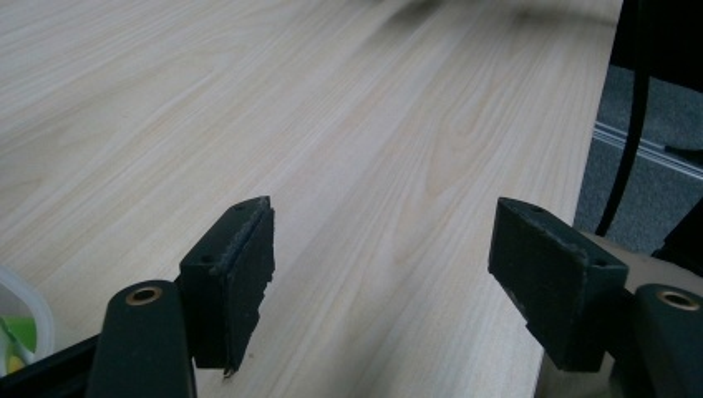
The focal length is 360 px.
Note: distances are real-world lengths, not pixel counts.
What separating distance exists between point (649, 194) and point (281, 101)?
114.0 cm

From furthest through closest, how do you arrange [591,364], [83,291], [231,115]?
[231,115]
[83,291]
[591,364]

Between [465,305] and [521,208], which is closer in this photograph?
[521,208]

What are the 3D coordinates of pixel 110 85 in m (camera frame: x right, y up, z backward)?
(-0.149, 0.070, -0.220)

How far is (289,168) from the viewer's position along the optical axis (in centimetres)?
19.1

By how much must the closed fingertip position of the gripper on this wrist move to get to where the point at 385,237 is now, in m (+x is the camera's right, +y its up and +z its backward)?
(0.006, -0.011, -0.057)

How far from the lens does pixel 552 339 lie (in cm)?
7.6

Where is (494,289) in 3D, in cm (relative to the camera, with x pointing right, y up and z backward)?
(6.3, -4.0, -15.8)

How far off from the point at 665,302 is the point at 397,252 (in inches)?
4.31

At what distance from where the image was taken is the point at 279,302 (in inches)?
5.86

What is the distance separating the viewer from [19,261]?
0.152 meters

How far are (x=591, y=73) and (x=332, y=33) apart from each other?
0.192m

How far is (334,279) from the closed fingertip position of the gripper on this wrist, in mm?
54

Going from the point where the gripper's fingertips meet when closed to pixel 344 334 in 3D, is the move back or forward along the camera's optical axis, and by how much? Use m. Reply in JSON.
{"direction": "forward", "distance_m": 0.030}

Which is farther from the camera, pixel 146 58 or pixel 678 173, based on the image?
pixel 678 173

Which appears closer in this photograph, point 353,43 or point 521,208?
point 521,208

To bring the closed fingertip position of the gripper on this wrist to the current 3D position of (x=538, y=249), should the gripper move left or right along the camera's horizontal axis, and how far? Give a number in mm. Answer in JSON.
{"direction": "right", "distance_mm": 32}

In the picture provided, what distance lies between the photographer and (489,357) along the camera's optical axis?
5.57 inches

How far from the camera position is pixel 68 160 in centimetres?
18.4

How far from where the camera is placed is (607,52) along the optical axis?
27.8cm

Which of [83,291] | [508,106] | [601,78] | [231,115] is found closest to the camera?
[83,291]

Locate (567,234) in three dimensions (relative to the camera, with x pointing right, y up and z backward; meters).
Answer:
(0.047, -0.008, -0.077)

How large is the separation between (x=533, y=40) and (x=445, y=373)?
0.262 m

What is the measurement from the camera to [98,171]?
18.2 cm

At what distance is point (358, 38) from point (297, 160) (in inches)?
4.95

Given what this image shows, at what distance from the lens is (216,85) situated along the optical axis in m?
0.226

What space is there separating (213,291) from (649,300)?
78 millimetres
